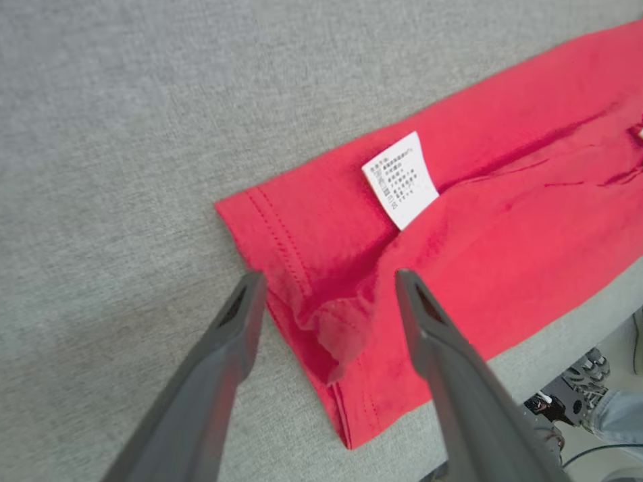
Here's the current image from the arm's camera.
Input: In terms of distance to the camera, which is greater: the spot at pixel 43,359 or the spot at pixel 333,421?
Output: The spot at pixel 333,421 lies farther out.
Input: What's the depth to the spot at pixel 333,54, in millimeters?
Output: 147 millimetres or so.
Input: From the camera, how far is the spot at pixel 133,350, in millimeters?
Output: The camera is 124 millimetres from the spot at pixel 133,350.
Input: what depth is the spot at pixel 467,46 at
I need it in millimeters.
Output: That's 172 millimetres.
